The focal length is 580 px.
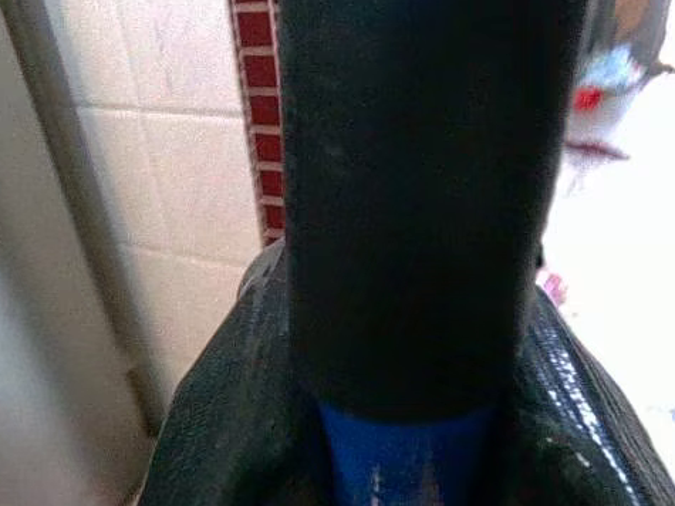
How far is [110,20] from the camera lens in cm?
72.5

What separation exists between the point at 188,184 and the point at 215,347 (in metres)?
0.797

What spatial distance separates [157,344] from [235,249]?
1.018 feet

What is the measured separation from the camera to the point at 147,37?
71.7 centimetres

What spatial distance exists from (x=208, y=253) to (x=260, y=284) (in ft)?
2.756

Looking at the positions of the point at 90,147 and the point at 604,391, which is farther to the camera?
the point at 90,147

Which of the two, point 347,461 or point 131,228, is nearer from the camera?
point 347,461

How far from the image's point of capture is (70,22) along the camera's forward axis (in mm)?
753

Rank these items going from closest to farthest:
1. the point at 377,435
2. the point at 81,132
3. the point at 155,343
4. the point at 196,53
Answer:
the point at 377,435 → the point at 196,53 → the point at 81,132 → the point at 155,343

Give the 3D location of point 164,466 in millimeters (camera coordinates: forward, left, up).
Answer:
(58, 17, -21)

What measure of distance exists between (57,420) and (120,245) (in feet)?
0.904

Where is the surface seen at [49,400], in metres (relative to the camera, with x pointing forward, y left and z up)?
(0.842, 0.415, -0.210)

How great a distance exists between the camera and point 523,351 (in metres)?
0.065

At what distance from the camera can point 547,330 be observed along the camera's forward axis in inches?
2.62

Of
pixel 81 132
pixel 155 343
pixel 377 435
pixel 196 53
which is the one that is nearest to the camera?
pixel 377 435

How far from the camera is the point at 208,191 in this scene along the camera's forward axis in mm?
820

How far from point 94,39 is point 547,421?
833mm

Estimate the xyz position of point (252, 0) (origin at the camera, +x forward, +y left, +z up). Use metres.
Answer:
(0.612, 0.093, 0.275)

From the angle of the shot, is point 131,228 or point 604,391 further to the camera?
point 131,228

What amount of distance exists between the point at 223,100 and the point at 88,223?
12.14 inches

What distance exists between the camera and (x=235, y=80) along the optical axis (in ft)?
2.285

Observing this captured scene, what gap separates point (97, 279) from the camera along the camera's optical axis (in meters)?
0.888

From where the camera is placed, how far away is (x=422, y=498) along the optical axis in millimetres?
64
